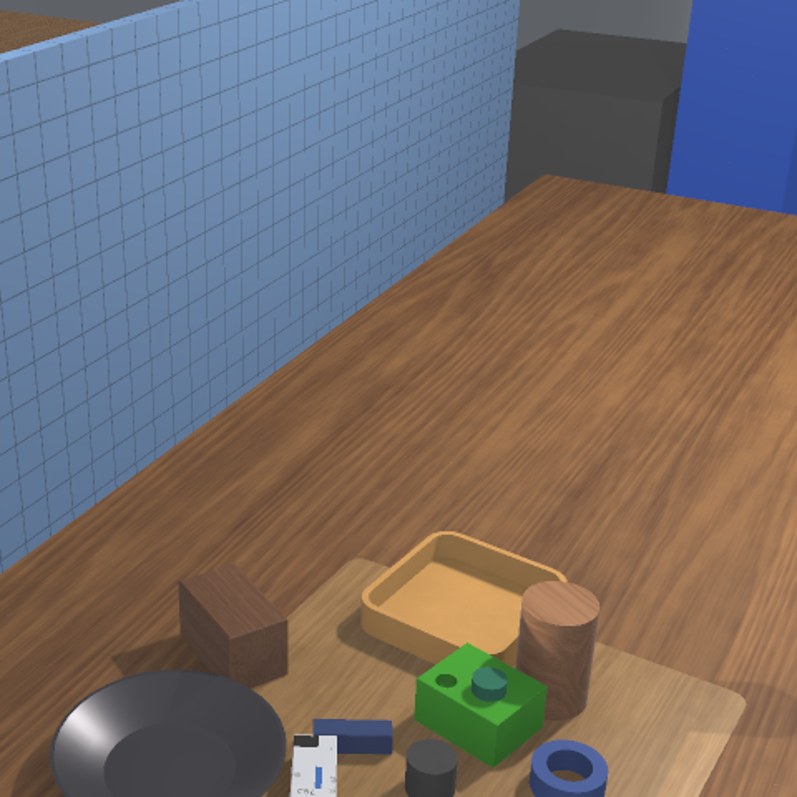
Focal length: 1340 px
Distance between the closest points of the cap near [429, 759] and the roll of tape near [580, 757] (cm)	5.3 cm
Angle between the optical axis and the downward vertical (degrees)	63°
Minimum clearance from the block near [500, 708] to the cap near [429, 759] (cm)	3.0 cm
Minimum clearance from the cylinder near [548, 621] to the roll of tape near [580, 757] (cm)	4.2 cm
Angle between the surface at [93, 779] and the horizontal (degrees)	27°
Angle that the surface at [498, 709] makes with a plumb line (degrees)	88°
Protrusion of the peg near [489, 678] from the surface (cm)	1.1 cm
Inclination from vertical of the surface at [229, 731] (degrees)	65°
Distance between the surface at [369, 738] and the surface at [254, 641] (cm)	11.6 cm
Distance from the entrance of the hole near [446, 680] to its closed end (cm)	0.8 cm
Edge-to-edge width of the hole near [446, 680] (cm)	1.6 cm
